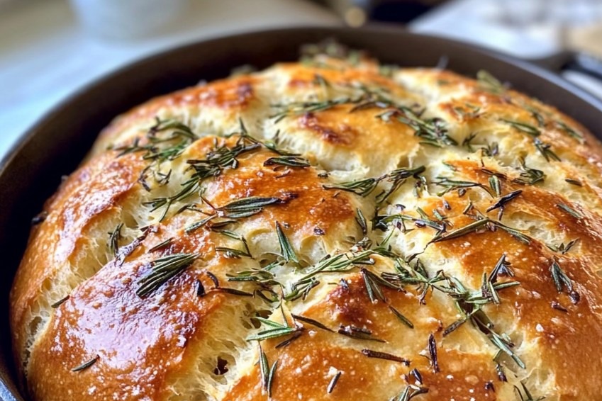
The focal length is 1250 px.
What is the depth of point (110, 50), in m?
0.86
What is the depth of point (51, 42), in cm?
86.1
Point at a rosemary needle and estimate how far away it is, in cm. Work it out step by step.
Pixel: (164, 271)
Edge pixels: (137, 291), (196, 253)
Size in the image = sqrt((196 - 137)^2 + (291 - 253)^2) = 70 px
Real size ≈ 2.9 cm
Distance = focal length * real size / size in the image = 1250 * 2.9 / 70 = 51.8 cm
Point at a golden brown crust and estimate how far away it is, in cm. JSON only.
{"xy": [344, 295], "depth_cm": 49.1}
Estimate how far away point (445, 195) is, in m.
0.53
